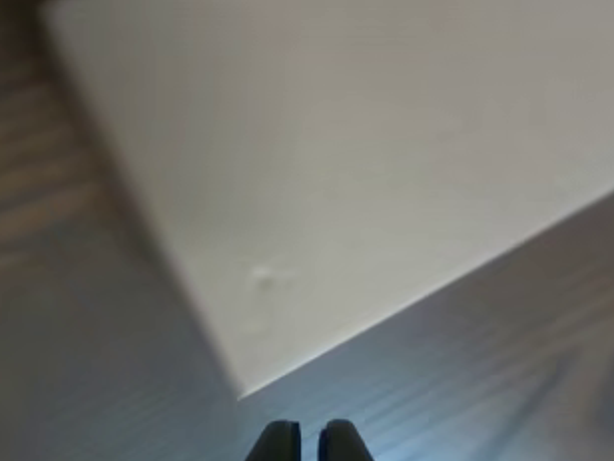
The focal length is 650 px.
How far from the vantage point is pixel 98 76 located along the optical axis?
0.197 meters

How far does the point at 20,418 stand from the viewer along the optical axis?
28.5cm

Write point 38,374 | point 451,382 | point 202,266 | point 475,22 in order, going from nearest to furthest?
point 202,266 → point 475,22 → point 38,374 → point 451,382

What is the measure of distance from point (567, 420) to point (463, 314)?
0.081 m

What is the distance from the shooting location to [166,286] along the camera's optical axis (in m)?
0.299

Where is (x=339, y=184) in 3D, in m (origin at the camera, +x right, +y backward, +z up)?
(0.011, -0.209, 0.015)

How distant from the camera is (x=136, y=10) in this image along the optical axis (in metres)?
0.200

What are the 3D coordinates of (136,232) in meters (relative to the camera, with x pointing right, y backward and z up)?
(-0.078, -0.297, -0.001)

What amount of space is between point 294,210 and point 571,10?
4.87 inches

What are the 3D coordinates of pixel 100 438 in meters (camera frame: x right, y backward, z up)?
(-0.093, -0.291, -0.093)

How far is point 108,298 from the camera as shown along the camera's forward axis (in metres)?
0.294

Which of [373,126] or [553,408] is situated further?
[553,408]

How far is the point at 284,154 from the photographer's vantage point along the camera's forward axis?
0.206 metres

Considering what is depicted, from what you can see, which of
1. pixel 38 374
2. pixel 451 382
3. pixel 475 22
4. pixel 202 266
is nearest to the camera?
pixel 202 266

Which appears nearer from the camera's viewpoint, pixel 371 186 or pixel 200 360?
pixel 371 186

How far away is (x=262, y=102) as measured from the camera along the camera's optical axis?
0.674 feet

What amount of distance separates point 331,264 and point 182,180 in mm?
54

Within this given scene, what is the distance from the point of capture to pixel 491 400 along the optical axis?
12.97 inches

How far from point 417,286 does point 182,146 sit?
88mm

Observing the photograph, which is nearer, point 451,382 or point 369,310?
point 369,310

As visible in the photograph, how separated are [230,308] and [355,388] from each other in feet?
0.446

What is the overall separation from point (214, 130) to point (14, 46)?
144mm

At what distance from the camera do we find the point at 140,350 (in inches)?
11.65
